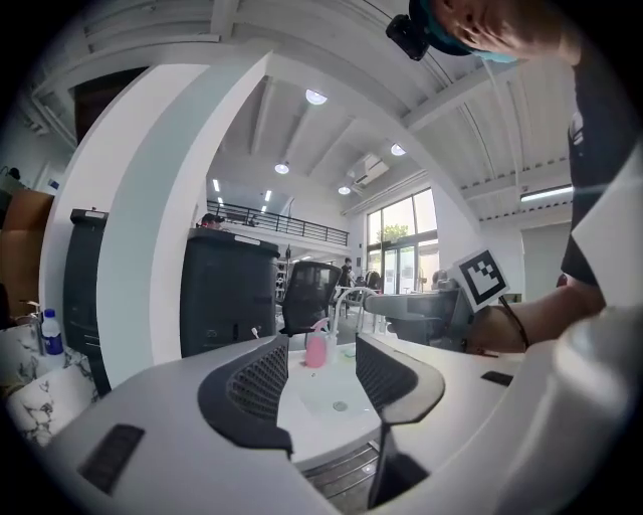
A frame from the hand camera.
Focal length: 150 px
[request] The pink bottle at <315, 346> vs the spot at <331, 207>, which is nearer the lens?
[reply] The pink bottle at <315, 346> is the nearer one.
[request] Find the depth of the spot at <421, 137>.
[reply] 126.0cm, roughly.
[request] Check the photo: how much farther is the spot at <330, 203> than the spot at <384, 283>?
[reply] The gap is 134.9cm.
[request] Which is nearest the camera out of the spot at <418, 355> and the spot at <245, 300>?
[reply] The spot at <418, 355> is the nearer one.
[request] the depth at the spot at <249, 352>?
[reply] 7.5cm from the camera.
